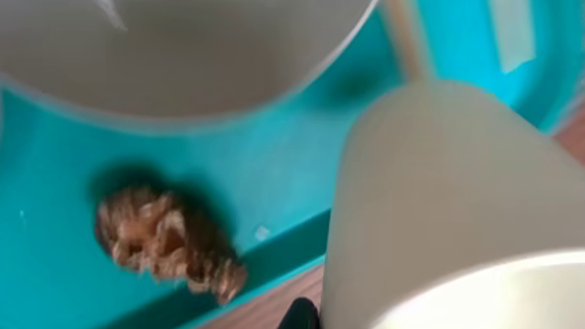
Which of these is closer to the viewer: the surface at (339, 290) or the surface at (531, 119)? Reply in plain English.
Comparing the surface at (339, 290) and the surface at (531, 119), the smaller distance from the camera belongs to the surface at (339, 290).
what is distance of the surface at (440, 247) to the camera
Reply in plain English.
The surface at (440, 247) appears at a camera distance of 7.1 cm.
In terms of depth, which comes first from the camera: the surface at (411, 8) or the surface at (244, 95)? Reply in plain English.
Comparing how far the surface at (411, 8) and the surface at (244, 95) are from the camera, the nearer is the surface at (244, 95).
how far between the surface at (10, 161) and the surface at (484, 33)
Reply in plain English.
The surface at (10, 161) and the surface at (484, 33) sit about 19.0 cm from each other.
please estimate depth for the surface at (10, 161)
Reply in plain English.
From where the picture was taken, the surface at (10, 161) is about 16.8 cm away.
Give an estimate of the distance between the surface at (244, 95) and the surface at (531, 119). Reply in plain English.
The direct distance between the surface at (244, 95) and the surface at (531, 119) works out to 13.4 cm.
